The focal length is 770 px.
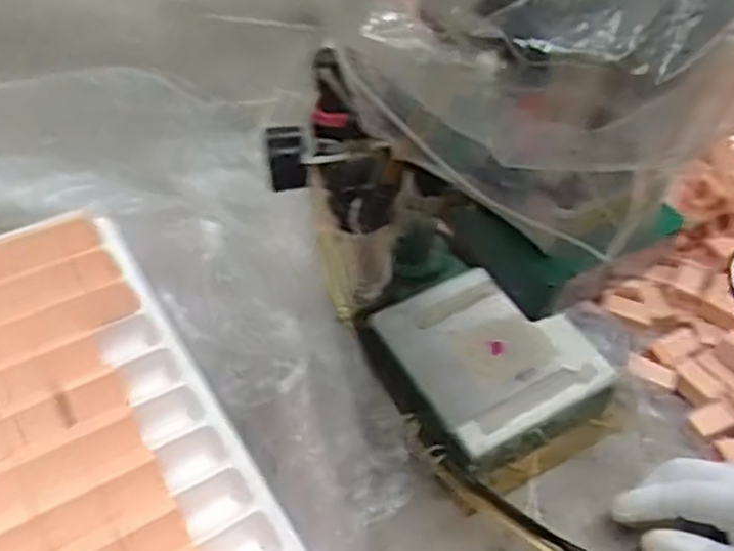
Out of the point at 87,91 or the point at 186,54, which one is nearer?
the point at 87,91

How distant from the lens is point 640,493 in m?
0.469

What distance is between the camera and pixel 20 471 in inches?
14.75

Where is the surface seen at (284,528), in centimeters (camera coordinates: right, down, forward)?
(-4.1, 12.5, 37.9)

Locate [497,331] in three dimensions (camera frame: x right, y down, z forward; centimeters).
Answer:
(8.8, 3.8, 52.6)

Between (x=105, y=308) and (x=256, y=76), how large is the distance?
0.396 metres

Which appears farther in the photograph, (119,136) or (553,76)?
(119,136)

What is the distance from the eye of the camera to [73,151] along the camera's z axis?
0.650 metres

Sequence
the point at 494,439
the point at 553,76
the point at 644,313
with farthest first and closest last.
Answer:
the point at 644,313 > the point at 494,439 > the point at 553,76

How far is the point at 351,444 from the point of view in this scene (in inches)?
18.93

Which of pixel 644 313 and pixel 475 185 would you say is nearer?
pixel 475 185

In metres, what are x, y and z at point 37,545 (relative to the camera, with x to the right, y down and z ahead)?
(-0.156, 0.128, 0.358)

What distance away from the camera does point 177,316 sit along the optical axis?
45.1 cm

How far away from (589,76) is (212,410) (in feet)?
0.866

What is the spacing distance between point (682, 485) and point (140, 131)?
488 mm

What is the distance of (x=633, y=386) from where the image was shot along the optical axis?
0.541m

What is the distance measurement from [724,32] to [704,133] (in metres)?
0.047

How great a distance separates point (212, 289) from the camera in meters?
0.453

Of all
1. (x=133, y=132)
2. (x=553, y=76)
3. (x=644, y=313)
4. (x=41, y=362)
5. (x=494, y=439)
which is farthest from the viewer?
(x=133, y=132)

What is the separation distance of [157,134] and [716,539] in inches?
19.93

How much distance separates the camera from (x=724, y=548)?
0.445 m

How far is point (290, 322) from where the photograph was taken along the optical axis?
1.513 ft

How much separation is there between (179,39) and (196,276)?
1.296 ft
